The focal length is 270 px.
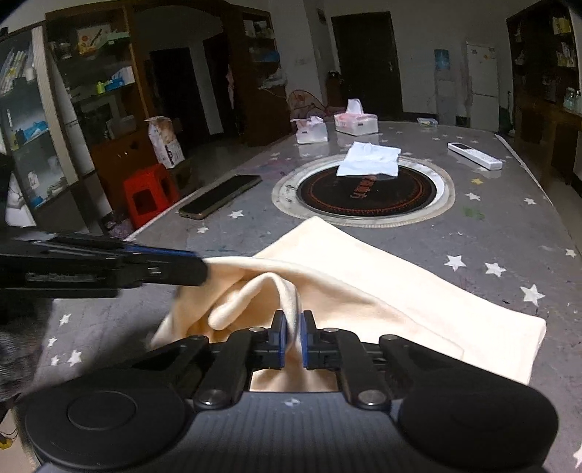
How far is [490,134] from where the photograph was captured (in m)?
0.676

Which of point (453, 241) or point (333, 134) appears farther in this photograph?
point (333, 134)

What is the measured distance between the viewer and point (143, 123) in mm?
1980

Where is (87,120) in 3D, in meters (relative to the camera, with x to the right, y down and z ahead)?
(-1.608, -0.950, 1.574)

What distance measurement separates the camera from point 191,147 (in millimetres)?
4435

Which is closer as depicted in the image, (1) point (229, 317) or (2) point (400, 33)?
(1) point (229, 317)

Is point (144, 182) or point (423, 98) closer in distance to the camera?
point (144, 182)

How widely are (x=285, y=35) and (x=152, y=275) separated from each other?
14.910ft

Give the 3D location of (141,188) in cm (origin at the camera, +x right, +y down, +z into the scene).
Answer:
(-109.8, -36.8, 176.9)

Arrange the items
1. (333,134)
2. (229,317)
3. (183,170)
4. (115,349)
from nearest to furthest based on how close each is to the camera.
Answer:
1. (229,317)
2. (115,349)
3. (333,134)
4. (183,170)

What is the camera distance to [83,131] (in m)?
1.505

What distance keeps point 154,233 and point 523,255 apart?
542 millimetres

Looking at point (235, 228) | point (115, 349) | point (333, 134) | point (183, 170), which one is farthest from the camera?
point (183, 170)

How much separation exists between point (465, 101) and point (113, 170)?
4787 mm

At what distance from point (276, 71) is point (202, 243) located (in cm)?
420.0

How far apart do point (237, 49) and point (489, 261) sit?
3.956 meters

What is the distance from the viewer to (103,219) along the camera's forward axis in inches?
61.53

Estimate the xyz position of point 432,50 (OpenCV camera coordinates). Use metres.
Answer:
(2.299, -3.081, 3.248)

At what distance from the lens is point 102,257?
3.94 inches

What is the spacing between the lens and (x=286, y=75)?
3.769 metres

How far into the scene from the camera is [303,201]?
42.7cm

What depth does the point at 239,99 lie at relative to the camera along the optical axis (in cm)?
352.5

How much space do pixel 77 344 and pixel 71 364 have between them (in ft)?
0.103
